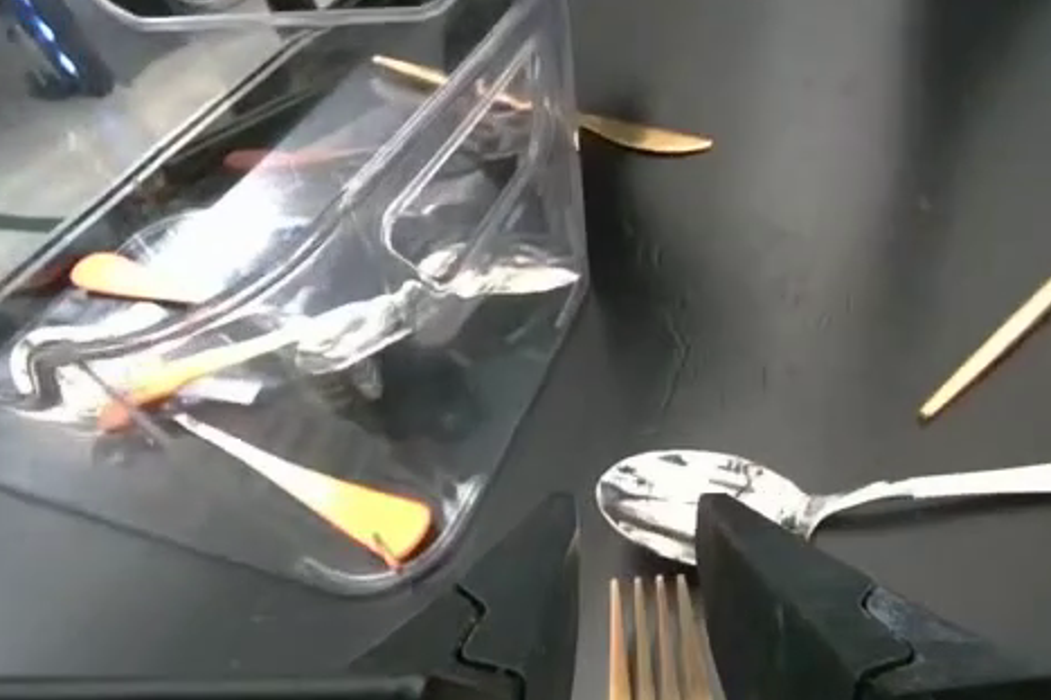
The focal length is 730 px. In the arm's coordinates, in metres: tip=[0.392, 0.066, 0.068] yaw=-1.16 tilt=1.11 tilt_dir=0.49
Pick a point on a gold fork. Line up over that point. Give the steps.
Gold fork: at (649, 660)
Where the gripper would land: (672, 695)
Error right in the image ≈ -0.004 m
Error up in the image ≈ 0.008 m
Image right, in the arm's axes = (cos(yaw), sin(yaw)) = (cos(-1.16), sin(-1.16)) = (0.399, -0.917)
Image up, in the arm's axes = (-sin(yaw), cos(yaw)) = (0.917, 0.399)
Move = error right × image right + error up × image up = -0.004 × (0.399, -0.917) + 0.008 × (0.917, 0.399) = (0.006, 0.007) m
New position = tip + move = (0.392, 0.066) + (0.006, 0.007) = (0.398, 0.073) m
Distance to move = √(0.006² + 0.007²) = 0.009 m
Already lined up (within 0.02 m)? 0.009 < 0.02, so yes
